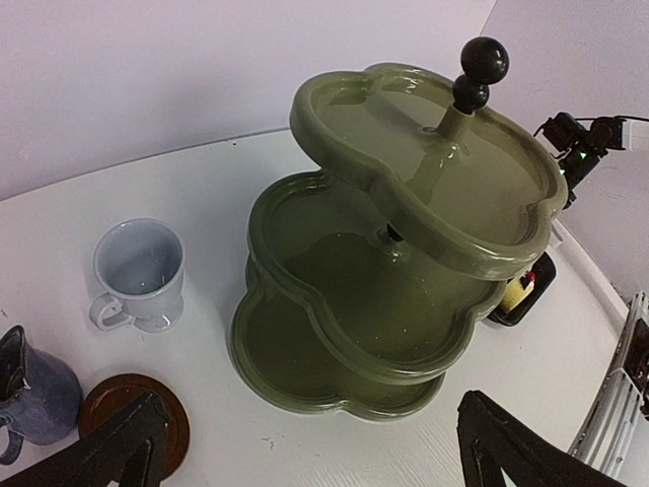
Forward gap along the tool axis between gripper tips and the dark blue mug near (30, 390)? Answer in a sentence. To be level with the dark blue mug near (30, 390), the gripper must still advance 60 mm.
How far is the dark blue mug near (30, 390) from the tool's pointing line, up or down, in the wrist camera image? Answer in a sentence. Measured in the wrist cam image, the dark blue mug near (30, 390)'s vertical distance from the end effector's aim line is 107 mm down.
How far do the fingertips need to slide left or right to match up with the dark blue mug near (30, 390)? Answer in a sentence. The horizontal offset in the image from the tool tip to the dark blue mug near (30, 390) is 230 mm left.
